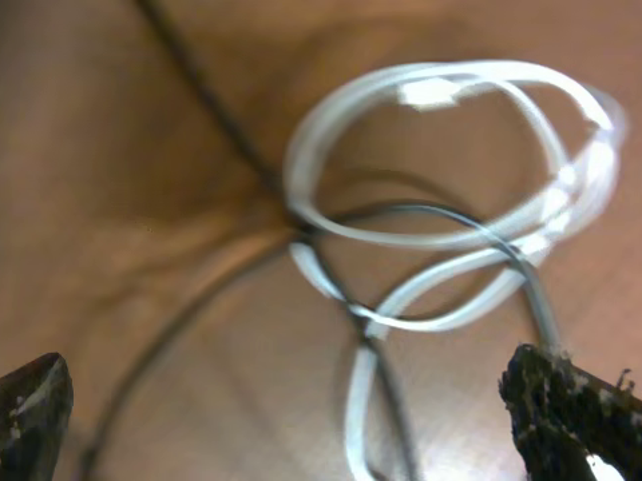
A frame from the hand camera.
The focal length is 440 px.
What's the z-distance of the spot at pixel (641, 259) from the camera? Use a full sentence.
The distance from the camera to the spot at pixel (641, 259) is 196 millimeters.
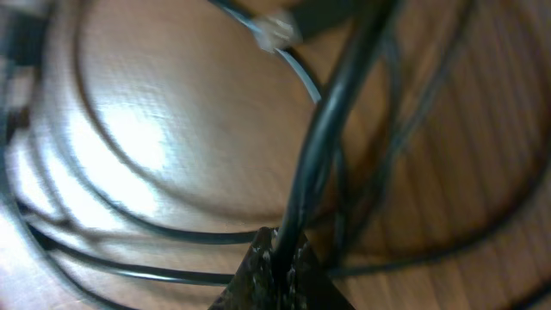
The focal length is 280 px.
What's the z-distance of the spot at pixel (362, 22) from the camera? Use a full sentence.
The distance from the camera to the spot at pixel (362, 22) is 116 millimeters.
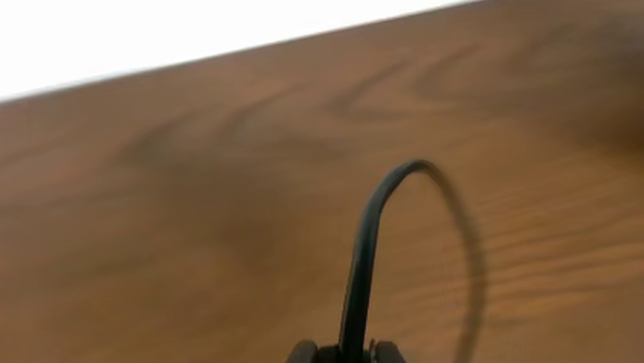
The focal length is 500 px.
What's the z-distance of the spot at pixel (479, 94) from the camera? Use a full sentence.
The distance from the camera to the spot at pixel (479, 94) is 507 millimeters.
